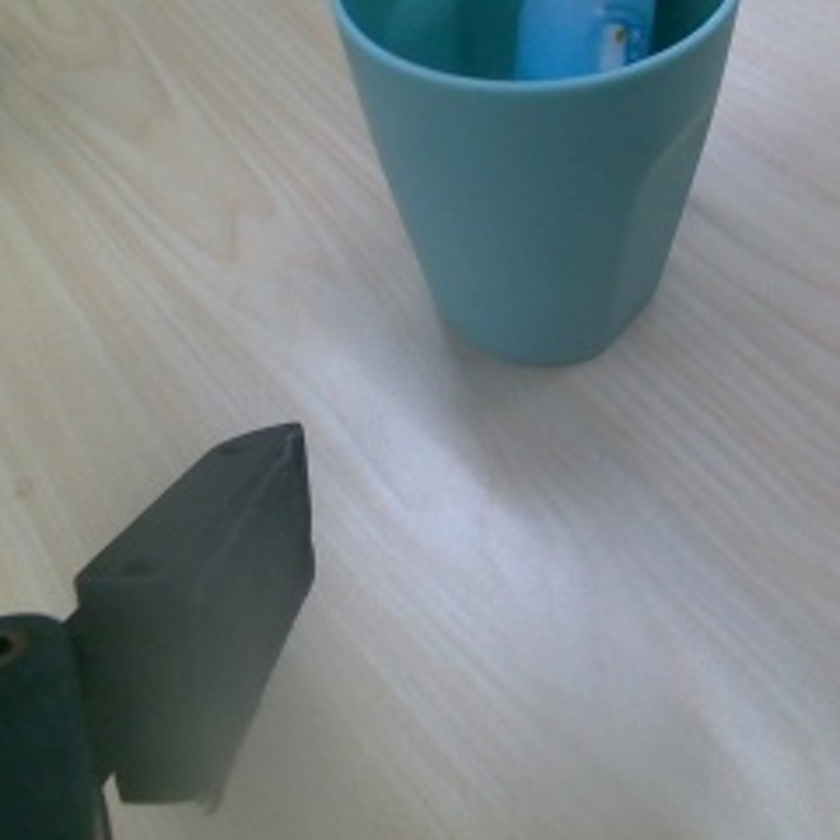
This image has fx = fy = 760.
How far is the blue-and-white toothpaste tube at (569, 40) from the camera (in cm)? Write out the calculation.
Actual size ≈ 2.9 cm
Edge pixels: (519, 40), (649, 40)
Apparent size = 649 - 519 = 130 px
Depth = focal length · actual size / apparent size = 760 · 2.9 / 130 = 17.0 cm
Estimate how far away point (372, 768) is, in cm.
17.4
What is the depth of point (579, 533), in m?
0.199
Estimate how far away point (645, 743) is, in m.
0.173
